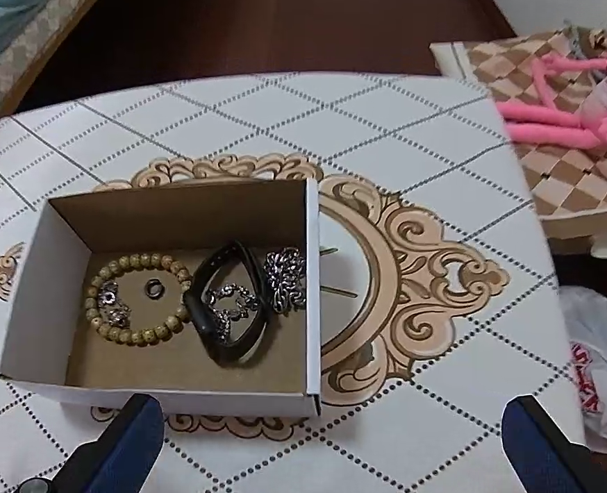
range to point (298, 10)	130.1 cm
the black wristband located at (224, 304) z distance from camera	27.5 cm
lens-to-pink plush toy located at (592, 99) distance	59.3 cm
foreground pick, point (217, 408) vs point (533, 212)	Point (217, 408)
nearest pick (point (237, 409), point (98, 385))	Point (237, 409)
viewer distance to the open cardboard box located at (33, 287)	22.7 cm
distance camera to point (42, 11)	59.9 cm
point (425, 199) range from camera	31.2 cm
